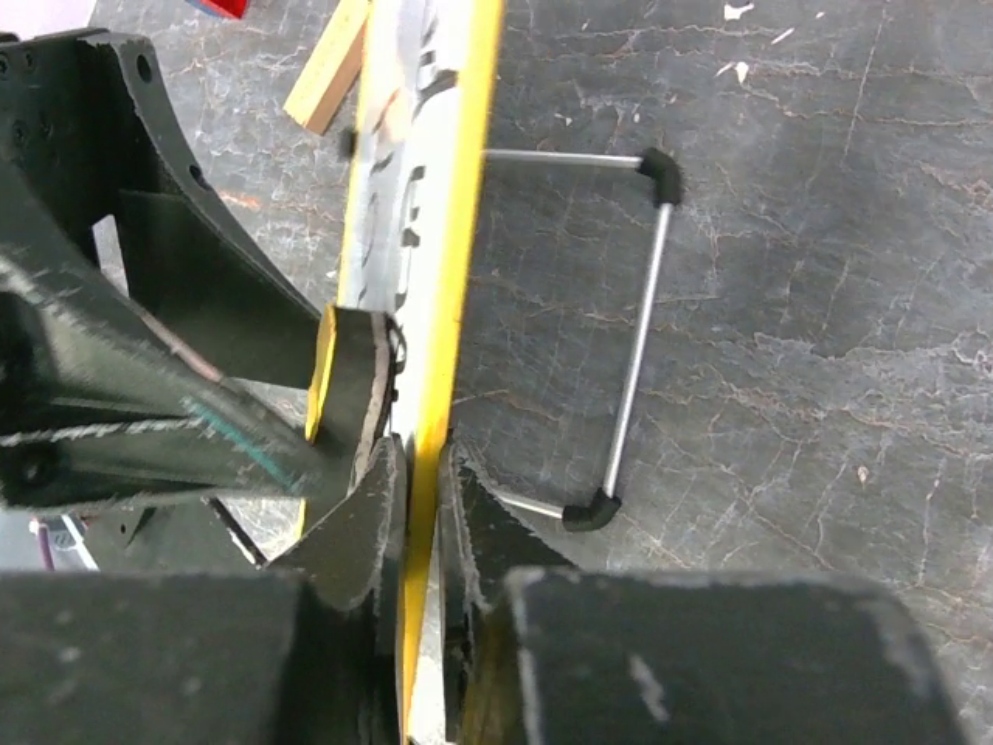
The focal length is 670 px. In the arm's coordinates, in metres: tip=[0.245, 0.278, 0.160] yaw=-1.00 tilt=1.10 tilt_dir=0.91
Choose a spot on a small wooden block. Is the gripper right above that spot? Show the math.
Small wooden block: at (328, 76)
Spot straight below the gripper: (633, 450)
Error right in the image ≈ -0.155 m
Error up in the image ≈ 0.203 m
Image right, in the arm's axes = (cos(yaw), sin(yaw)) = (cos(-1.00), sin(-1.00)) = (0.540, -0.841)
Image up, in the arm's axes = (-sin(yaw), cos(yaw)) = (0.841, 0.540)
Move = error right · image right + error up · image up = -0.155 · (0.540, -0.841) + 0.203 · (0.841, 0.540) = (0.087, 0.240) m
Goal = tip + move = (0.245, 0.278) + (0.087, 0.240) = (0.332, 0.518) m
Length of the move = √(0.087² + 0.240²) = 0.255 m
Lined up (within 0.02 m)? 0.255 ≥ 0.02, so no
